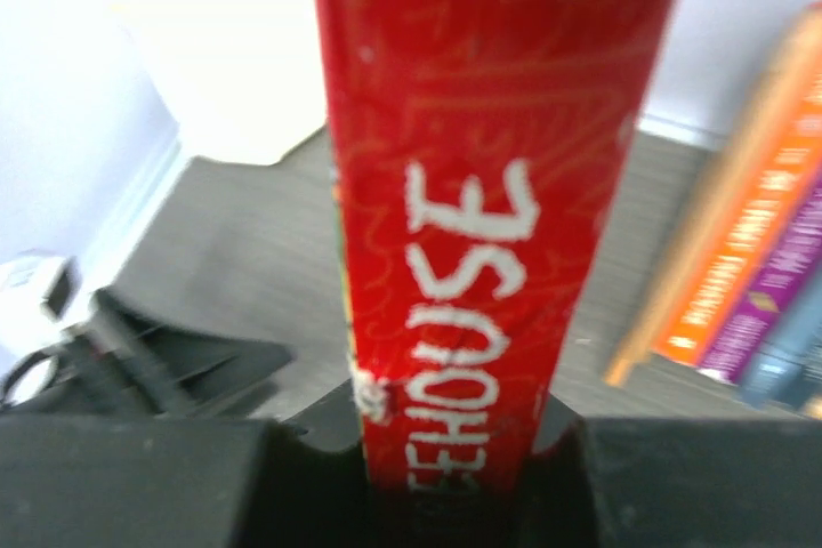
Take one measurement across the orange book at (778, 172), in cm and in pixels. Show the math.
Actual size ≈ 2.5 cm
Opposite edges: (759, 161), (808, 189)
Size in pixels = sqrt((808 - 759)^2 + (189 - 161)^2) = 56 px
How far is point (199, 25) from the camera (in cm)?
50.0
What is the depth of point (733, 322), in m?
0.27
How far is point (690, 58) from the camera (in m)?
0.40
